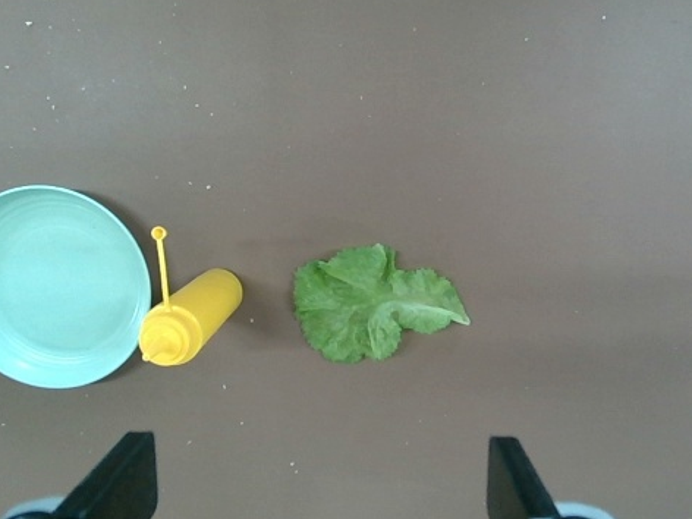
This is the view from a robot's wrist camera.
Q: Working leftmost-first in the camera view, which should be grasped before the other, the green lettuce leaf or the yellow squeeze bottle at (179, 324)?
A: The yellow squeeze bottle.
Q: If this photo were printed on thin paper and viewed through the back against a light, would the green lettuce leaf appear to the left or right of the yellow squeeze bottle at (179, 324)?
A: Left.
